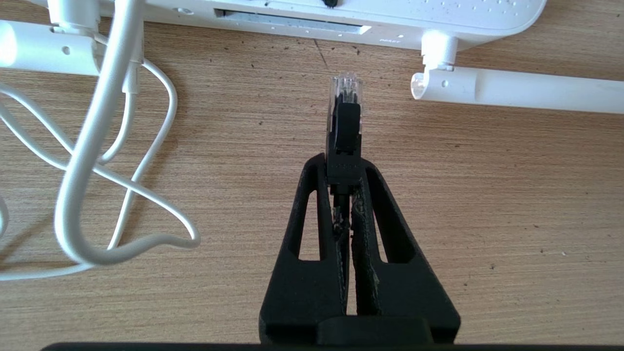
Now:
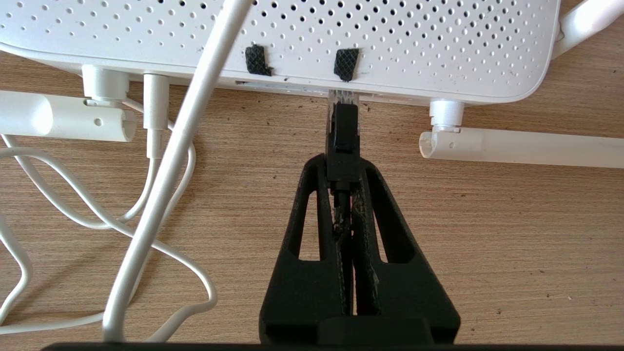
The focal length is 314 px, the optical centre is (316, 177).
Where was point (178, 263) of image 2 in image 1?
[162, 212]
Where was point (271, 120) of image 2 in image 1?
[256, 62]
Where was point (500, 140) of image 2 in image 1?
[495, 79]
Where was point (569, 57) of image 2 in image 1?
[570, 0]
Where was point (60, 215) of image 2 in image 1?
[36, 160]
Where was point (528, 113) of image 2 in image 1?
[526, 59]
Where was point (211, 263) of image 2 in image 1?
[197, 213]
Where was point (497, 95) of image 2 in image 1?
[492, 27]
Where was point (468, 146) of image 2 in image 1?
[461, 85]
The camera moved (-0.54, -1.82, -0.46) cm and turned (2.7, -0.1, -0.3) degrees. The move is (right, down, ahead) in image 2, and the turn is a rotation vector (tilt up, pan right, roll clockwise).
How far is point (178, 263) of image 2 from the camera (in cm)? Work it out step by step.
In image 1: (162, 212)
Lens distortion: small
Corrected for the turn = (162, 212) rotated by (-2.7, 0.1, 0.3) degrees = (161, 226)
Parallax in y = 226 - 263 = -37 px
Pixels from centre = 226 - 177 = 49 px
Depth = (focal length * move down - pixels from centre * move ahead) / parallax = (314 * (-1.82) - 49 * (-0.46)) / (-37) = (-571.48 - (-22.54)) / (-37) = -548.94 / (-37) = 14.8 cm
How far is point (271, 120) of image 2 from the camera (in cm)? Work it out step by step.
In image 1: (256, 62)
Lens distortion: small
Corrected for the turn = (256, 62) rotated by (-2.7, 0.1, 0.3) degrees = (258, 78)
Parallax in y = 78 - 120 = -42 px
Pixels from centre = 78 - 177 = -99 px
Depth = (focal length * move down - pixels from centre * move ahead) / parallax = (314 * (-1.82) - (-99) * (-0.46)) / (-42) = (-571.48 - 45.54) / (-42) = -617.02 / (-42) = 14.7 cm
